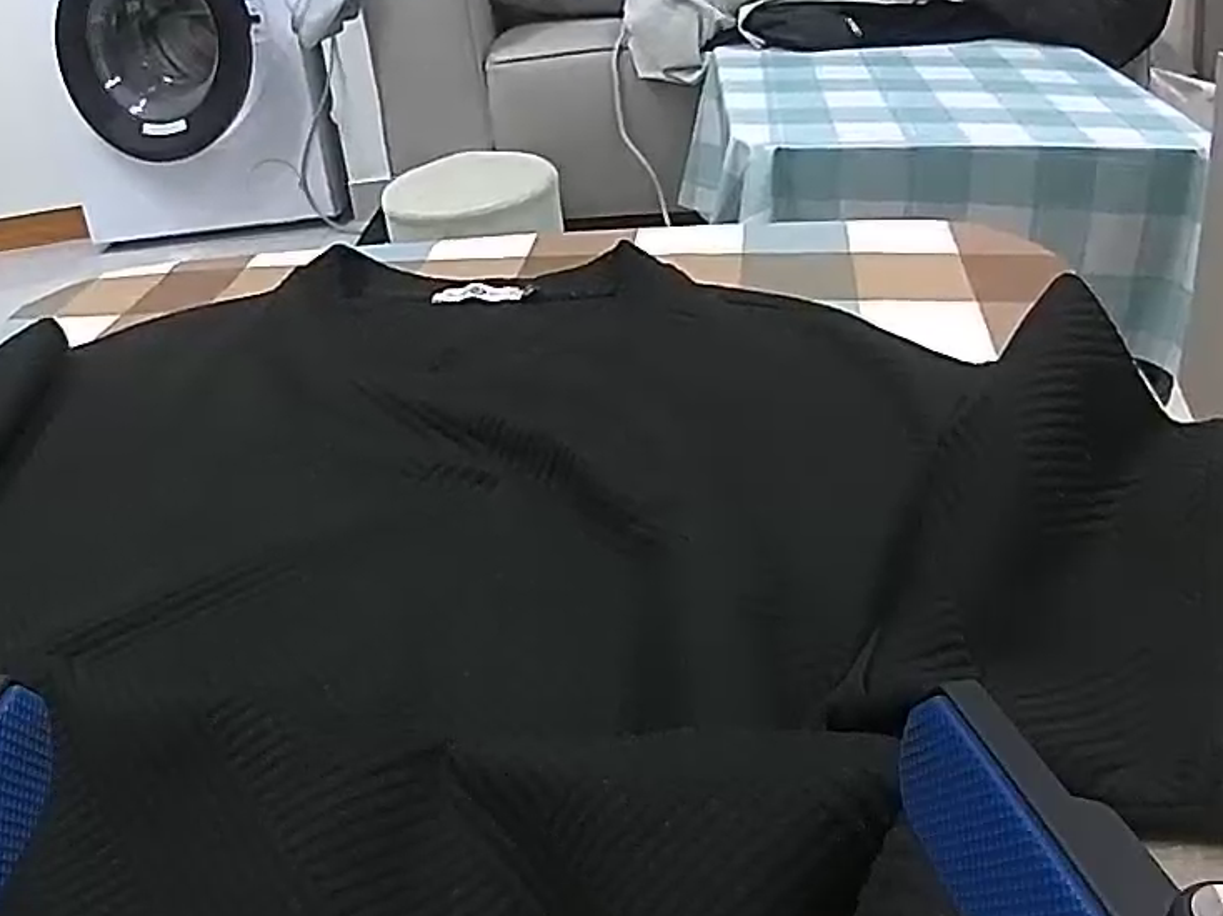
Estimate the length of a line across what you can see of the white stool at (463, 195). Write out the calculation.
Physical size ≈ 30.1 cm
Endpoints: (384, 201), (559, 189)
Size in the image = √((559 − 384)² + (201 − 189)²) = 175 px
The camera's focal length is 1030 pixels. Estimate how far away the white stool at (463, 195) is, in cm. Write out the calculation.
Distance from the camera = focal length × physical size / size in the image = 1030 × 30.1 / 175 = 177.2 cm
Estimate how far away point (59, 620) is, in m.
0.392
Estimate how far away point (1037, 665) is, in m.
0.287
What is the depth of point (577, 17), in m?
1.893
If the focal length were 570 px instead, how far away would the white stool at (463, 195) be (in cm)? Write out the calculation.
Distance from the camera = focal length × physical size / size in the image = 570 × 30.1 / 175 = 98.0 cm
